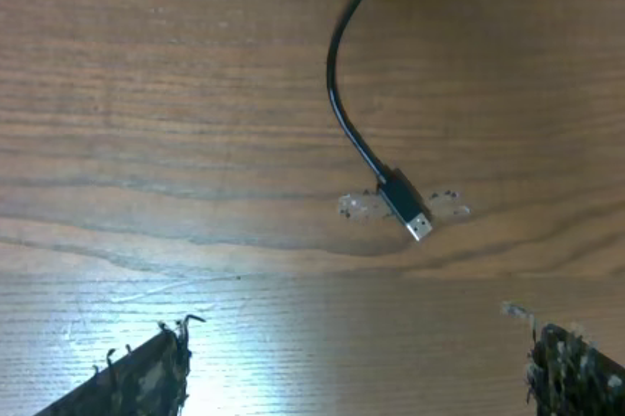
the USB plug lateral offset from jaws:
3cm to the right.
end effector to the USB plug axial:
18cm.
